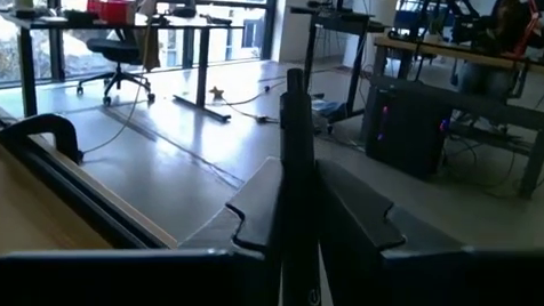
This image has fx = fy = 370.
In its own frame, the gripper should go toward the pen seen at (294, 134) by 0.1 in to the left and 0.5 in up.
